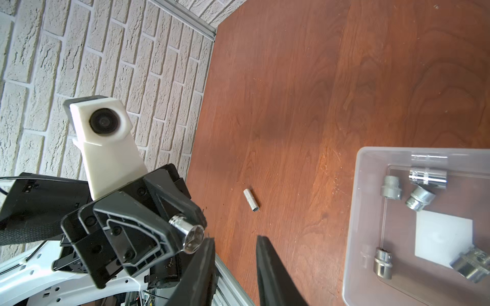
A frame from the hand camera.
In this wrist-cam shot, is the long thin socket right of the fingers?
Yes.
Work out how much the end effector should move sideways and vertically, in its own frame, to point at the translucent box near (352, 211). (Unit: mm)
It's 115 mm right and 40 mm down.
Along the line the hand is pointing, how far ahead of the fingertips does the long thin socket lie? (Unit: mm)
Looks like 222 mm.
